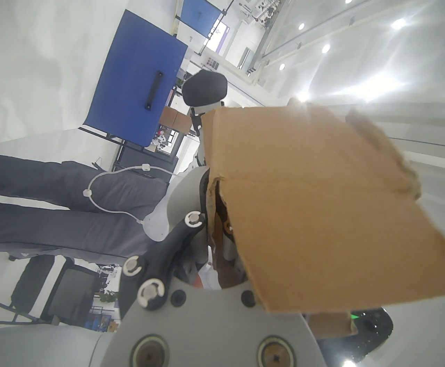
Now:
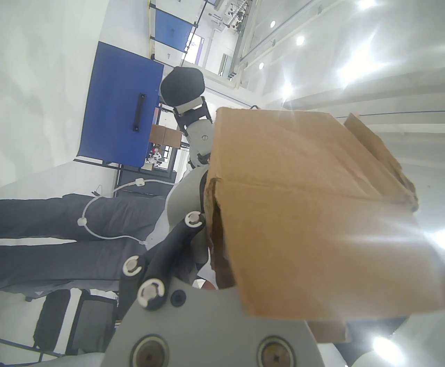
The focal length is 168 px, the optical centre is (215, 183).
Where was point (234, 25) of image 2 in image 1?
[262, 20]
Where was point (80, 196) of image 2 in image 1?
[80, 165]
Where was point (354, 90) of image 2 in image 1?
[369, 109]
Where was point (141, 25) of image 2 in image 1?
[168, 2]
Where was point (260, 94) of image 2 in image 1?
[275, 95]
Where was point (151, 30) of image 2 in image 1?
[178, 9]
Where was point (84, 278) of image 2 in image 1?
[72, 247]
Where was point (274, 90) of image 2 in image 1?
[290, 94]
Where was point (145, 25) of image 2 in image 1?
[173, 3]
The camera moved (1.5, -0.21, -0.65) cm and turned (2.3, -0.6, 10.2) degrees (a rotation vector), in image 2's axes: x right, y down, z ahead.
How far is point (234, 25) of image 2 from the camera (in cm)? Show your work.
Same point in image 1: (262, 20)
Lens distortion: too large to triangulate
Depth by eye: about 586.3 cm
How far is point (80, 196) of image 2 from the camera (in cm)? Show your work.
Same point in image 1: (80, 165)
Lens distortion: too large to triangulate
Depth by eye: about 80.3 cm
